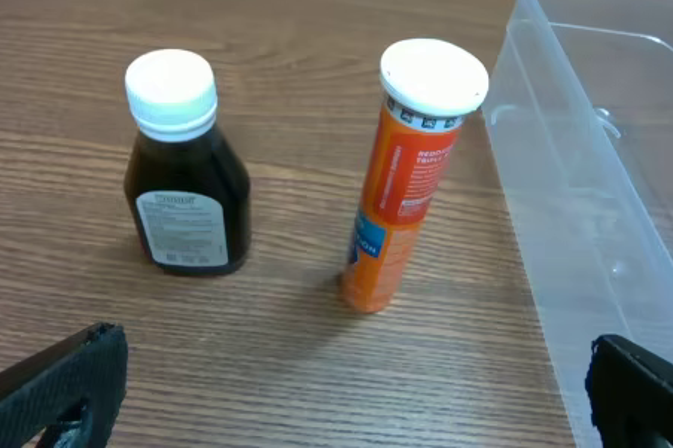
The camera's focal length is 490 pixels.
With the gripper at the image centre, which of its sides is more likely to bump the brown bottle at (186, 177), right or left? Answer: left
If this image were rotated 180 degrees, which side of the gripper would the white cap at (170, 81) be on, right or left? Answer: right
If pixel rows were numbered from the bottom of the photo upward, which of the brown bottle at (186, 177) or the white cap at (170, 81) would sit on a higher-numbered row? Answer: the white cap
